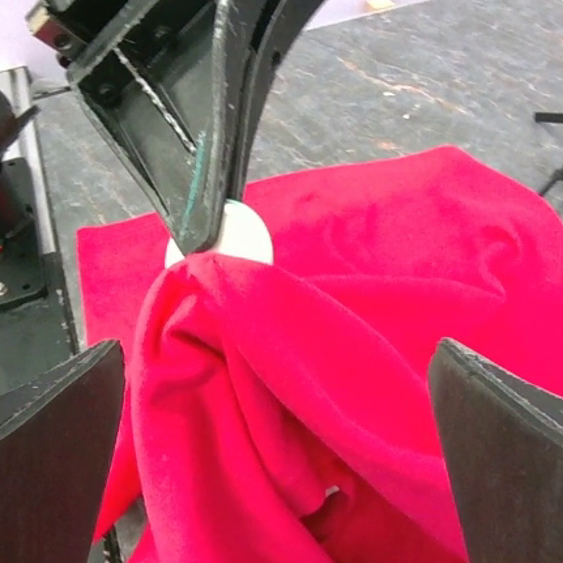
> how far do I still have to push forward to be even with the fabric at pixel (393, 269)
~8.6 inches
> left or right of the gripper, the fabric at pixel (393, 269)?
right
